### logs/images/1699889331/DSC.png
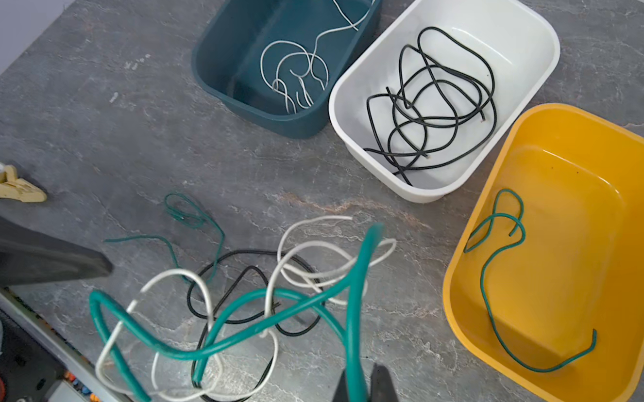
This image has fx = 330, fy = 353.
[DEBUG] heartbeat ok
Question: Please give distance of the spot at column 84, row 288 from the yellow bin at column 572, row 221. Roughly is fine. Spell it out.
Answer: fifty-four centimetres

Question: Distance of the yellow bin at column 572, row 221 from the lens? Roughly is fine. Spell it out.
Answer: thirty-two centimetres

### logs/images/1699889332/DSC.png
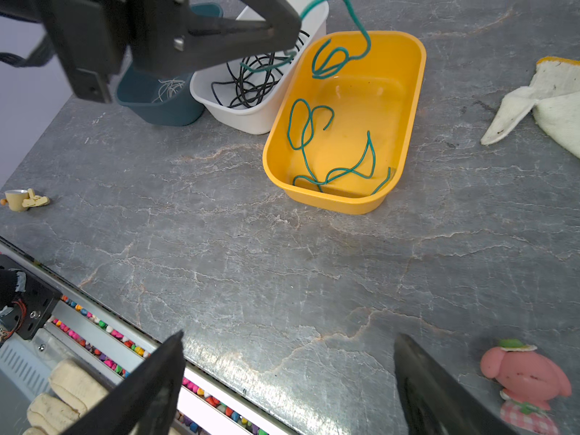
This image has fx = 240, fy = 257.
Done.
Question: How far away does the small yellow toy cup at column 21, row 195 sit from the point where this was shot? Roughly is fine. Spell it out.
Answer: forty-six centimetres

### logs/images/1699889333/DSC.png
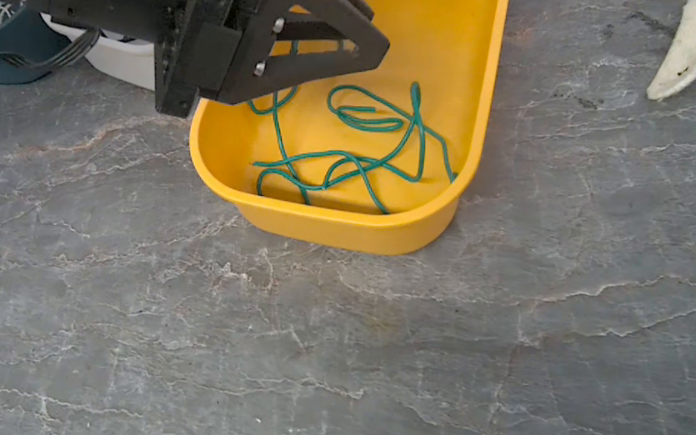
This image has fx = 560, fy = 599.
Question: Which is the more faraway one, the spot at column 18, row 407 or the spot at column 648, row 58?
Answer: the spot at column 648, row 58

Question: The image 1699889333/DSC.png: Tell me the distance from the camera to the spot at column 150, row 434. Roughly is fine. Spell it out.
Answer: thirty-one centimetres

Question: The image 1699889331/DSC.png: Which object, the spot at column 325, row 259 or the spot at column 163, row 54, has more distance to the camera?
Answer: the spot at column 163, row 54

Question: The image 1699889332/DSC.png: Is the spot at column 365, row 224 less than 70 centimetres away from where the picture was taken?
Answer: yes

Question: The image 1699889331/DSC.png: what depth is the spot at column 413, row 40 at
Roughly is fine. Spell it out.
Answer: thirty-nine centimetres

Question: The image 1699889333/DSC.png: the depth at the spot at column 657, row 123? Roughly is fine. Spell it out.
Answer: thirty-six centimetres

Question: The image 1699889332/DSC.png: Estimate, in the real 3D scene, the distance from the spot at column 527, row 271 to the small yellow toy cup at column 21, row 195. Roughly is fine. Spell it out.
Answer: seventy-nine centimetres

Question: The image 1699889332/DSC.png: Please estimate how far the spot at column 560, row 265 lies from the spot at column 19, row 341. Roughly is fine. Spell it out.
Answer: seventy-one centimetres

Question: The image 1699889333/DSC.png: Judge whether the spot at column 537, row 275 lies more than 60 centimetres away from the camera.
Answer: no

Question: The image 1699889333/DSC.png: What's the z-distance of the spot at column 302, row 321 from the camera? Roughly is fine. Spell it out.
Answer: thirty-three centimetres

